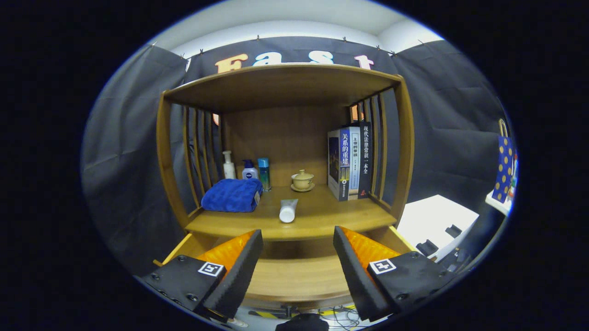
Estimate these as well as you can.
Q: How far is the lidded ceramic cup at (x=302, y=180) from me, looking through this camera, in centimeters? Number only.
A: 55.7
Q: Along the viewing direction, how far away is the white plastic tube at (x=288, y=210), in centimeters? Number only.
A: 36.4
Q: Based on this photo, what's the distance between the pulled-out wooden drawer at (x=294, y=276) and the spot at pixel (x=175, y=155), in centimeters? Number only.
A: 125.2
Q: Is the pulled-out wooden drawer at (x=294, y=276) out past 45cm from the camera?
A: no
